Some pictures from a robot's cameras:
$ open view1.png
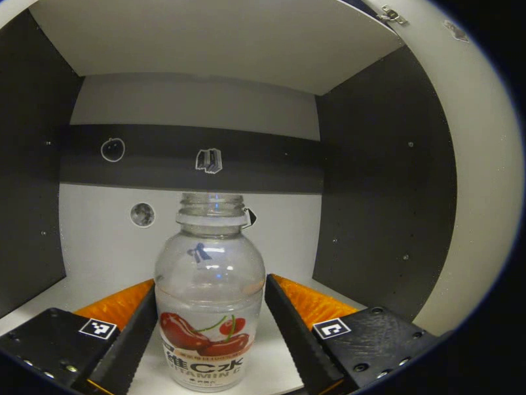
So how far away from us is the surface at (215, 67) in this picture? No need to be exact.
~0.27 meters
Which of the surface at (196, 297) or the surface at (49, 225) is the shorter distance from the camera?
The surface at (196, 297)
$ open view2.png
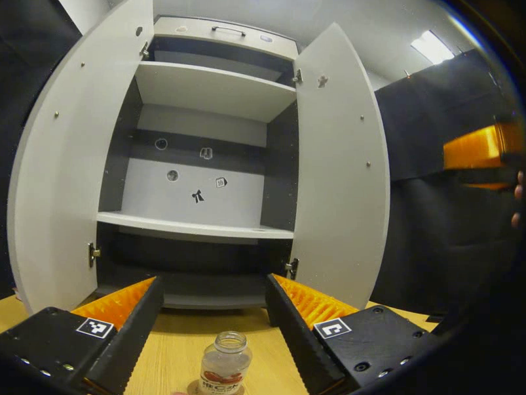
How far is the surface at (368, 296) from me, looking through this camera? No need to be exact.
~0.27 meters
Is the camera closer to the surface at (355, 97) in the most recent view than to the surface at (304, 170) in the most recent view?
Yes
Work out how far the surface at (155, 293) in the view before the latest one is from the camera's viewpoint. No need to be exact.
~0.11 meters
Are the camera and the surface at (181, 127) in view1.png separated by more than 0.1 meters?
Yes
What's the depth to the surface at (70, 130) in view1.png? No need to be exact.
~0.21 meters
